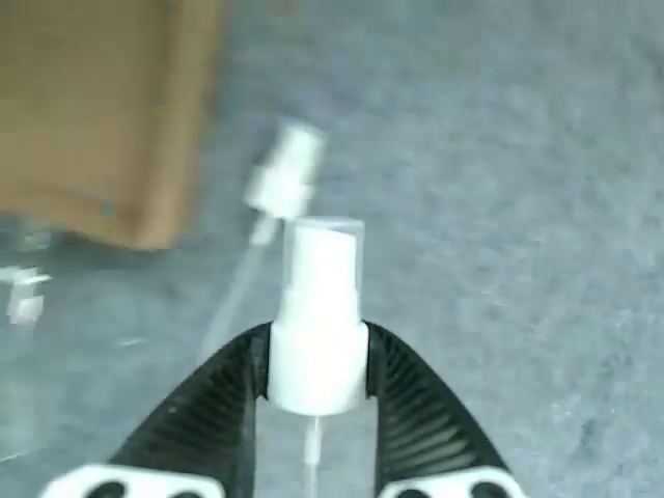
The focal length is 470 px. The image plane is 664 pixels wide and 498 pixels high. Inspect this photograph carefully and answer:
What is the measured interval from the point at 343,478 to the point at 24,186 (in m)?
0.214

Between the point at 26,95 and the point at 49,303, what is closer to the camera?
the point at 26,95

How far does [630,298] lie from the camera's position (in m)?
0.241

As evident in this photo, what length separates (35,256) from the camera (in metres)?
0.222

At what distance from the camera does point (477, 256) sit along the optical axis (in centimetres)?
23.2

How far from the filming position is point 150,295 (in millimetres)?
229

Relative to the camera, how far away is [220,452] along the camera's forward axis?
82 mm

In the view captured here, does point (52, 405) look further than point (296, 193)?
Yes

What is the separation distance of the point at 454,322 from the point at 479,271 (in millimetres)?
29

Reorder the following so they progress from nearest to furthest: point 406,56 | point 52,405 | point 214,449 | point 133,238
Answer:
1. point 214,449
2. point 133,238
3. point 406,56
4. point 52,405

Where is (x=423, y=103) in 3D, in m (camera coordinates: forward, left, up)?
(0.215, -0.036, 0.067)

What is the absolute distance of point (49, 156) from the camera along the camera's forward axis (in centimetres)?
21.1

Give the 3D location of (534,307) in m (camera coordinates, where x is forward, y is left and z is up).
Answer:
(0.240, -0.098, -0.030)

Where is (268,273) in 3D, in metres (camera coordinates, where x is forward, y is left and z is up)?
(0.229, 0.037, -0.012)

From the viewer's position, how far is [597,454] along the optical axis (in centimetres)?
26.1

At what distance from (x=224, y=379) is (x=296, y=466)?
17.7 cm

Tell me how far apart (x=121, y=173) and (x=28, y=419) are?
0.138m

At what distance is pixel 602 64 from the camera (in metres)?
0.215

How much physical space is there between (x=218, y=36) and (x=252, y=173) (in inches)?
2.36

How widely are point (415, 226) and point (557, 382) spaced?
0.380 ft

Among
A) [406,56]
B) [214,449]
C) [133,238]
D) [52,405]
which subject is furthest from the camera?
[52,405]

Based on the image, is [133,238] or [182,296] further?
[182,296]

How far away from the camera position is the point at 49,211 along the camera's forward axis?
0.185 metres
